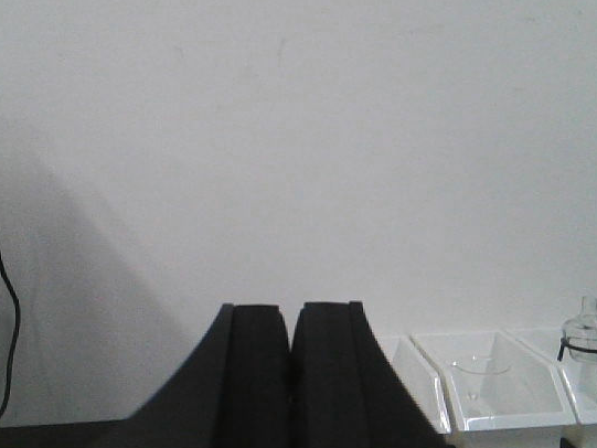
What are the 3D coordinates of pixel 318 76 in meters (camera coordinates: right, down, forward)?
(0.033, -0.245, 0.897)

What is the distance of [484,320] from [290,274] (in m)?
0.342

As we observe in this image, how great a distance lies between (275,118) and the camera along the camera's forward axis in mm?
898

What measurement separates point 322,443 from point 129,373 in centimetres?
91.3

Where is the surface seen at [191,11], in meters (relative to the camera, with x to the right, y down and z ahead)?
(-0.175, -0.347, 0.878)

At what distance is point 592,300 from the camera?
2.650ft

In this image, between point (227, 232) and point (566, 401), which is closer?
point (566, 401)

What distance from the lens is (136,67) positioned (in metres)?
0.879

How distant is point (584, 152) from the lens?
36.77 inches

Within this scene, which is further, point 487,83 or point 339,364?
point 487,83

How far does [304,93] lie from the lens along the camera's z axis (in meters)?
0.898

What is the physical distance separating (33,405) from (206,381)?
0.963m

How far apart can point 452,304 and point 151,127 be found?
586 millimetres

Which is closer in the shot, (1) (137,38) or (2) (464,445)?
(2) (464,445)

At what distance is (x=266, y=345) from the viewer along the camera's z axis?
0.324ft

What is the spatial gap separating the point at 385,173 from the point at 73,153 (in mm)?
515

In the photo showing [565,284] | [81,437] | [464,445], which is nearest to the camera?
[464,445]

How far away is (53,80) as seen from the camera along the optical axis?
0.872 metres

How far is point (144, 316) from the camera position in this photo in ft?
2.982

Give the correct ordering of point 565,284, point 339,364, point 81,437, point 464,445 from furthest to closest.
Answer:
1. point 565,284
2. point 81,437
3. point 464,445
4. point 339,364

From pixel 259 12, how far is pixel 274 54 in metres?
0.072

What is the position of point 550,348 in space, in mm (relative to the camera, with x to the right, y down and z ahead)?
(420, 207, 932)

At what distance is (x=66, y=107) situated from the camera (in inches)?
34.50
